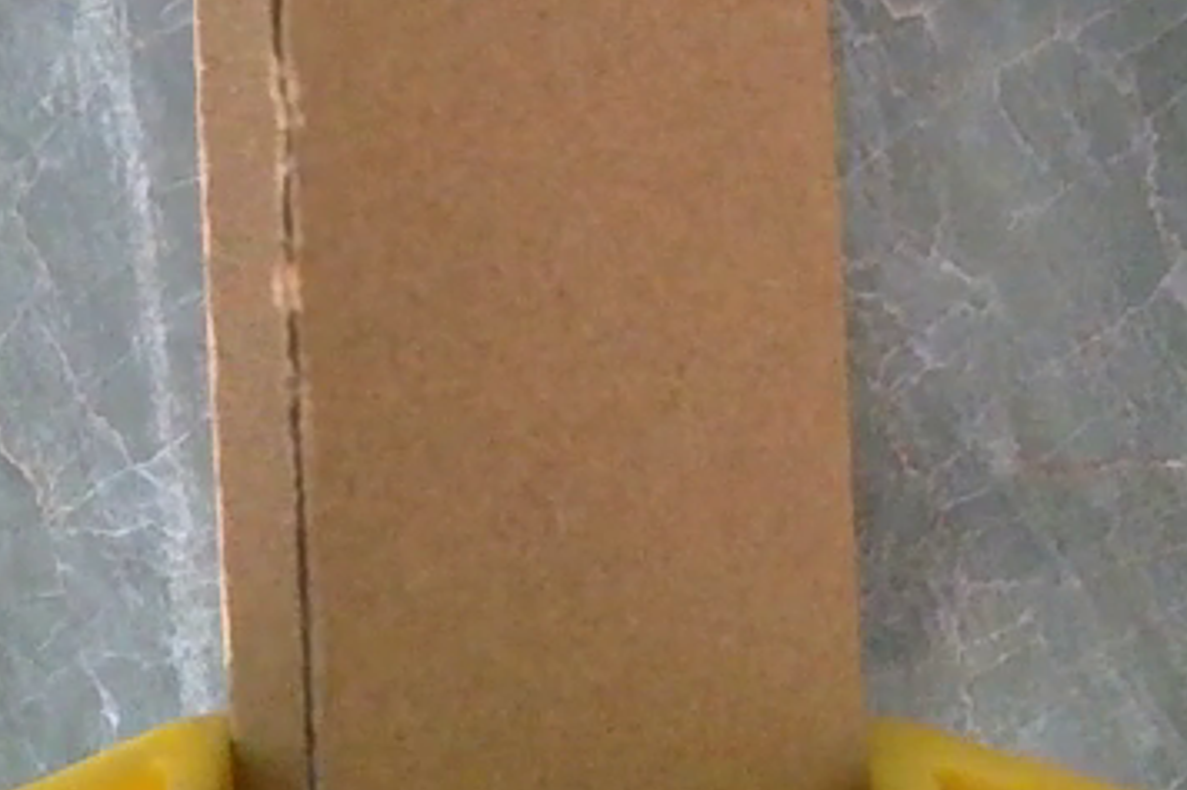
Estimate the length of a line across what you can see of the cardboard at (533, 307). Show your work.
Physical span ≈ 4.3 cm
Edge pixels: (210, 323), (837, 292)
Apparent span = √((837 - 210)² + (323 - 292)²) = 628 px
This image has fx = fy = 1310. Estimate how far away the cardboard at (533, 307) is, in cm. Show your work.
Distance from the camera = focal length × physical span / apparent span = 1310 × 4.3 / 628 = 9.0 cm
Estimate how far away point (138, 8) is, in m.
0.239
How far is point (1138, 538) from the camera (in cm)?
20.9
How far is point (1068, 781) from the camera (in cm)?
8.0
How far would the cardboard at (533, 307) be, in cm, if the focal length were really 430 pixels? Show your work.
Distance from the camera = focal length × physical span / apparent span = 430 × 4.3 / 628 = 2.9 cm
